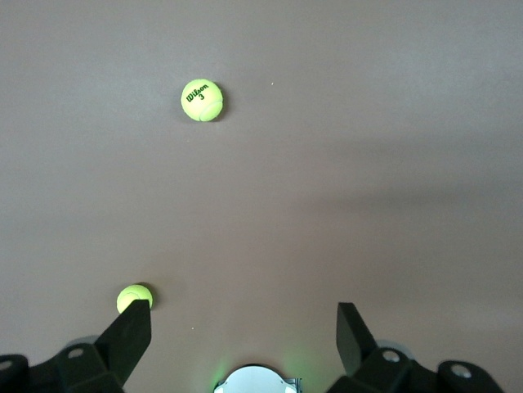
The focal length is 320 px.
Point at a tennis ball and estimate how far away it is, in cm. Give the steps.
Position in the image: (202, 98)
Edges: (187, 85), (217, 115)
Apparent size = √((217 - 187)² + (115 - 85)²) = 42 px
Physical size ≈ 6.6 cm
Depth = focal length · physical size / apparent size = 320 · 6.6 / 42 = 50.3 cm
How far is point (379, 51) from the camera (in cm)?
53.8
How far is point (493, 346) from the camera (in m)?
0.683
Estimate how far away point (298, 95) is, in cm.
55.9
